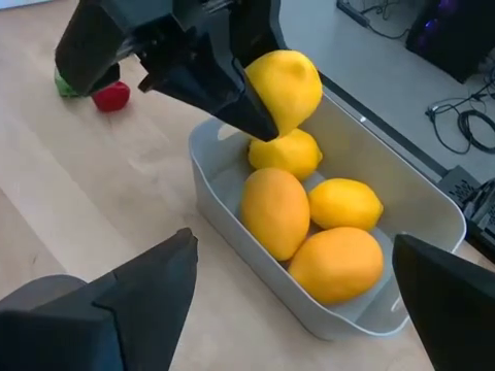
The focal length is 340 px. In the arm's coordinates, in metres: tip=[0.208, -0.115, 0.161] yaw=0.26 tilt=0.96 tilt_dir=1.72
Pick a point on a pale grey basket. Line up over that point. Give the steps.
Pale grey basket: at (422, 223)
Where the gripper would land: (247, 338)
Gap right in the picture ≈ 0.140 m
Gap up in the picture ≈ 0.087 m
Picture right, in the arm's axes = (cos(yaw), sin(yaw)) = (cos(0.26), sin(0.26)) = (0.966, 0.257)
Picture up, in the arm's axes = (-sin(yaw), cos(yaw)) = (-0.257, 0.966)
Move = gap right * picture right + gap up * picture up = 0.140 * (0.966, 0.257) + 0.087 * (-0.257, 0.966) = (0.113, 0.120) m
Goal = tip + move = (0.208, -0.115) + (0.113, 0.120) = (0.321, 0.005) m
Distance to move = sqrt(0.113^2 + 0.120^2) = 0.165 m
Lined up to begin with (within 0.02 m)? 0.165 >= 0.02, so no
